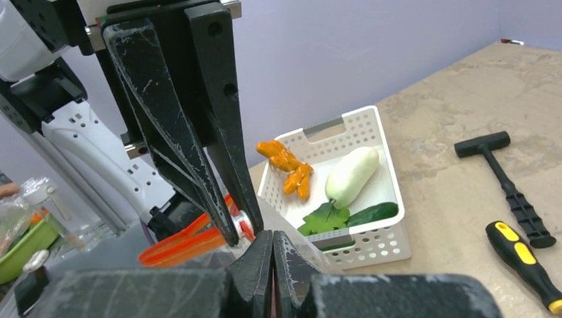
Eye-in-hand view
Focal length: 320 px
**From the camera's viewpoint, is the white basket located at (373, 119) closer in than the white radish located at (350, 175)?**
no

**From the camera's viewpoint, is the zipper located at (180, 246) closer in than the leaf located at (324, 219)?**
yes

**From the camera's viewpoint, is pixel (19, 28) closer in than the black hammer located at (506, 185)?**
yes

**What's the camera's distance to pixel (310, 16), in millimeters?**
681 mm

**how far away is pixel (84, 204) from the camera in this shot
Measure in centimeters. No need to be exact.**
76 cm

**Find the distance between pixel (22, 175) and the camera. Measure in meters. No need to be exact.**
0.77 m

